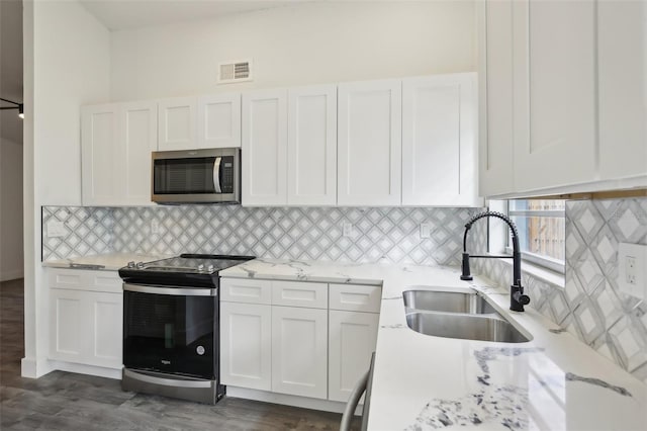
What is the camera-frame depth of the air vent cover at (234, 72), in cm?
284.6
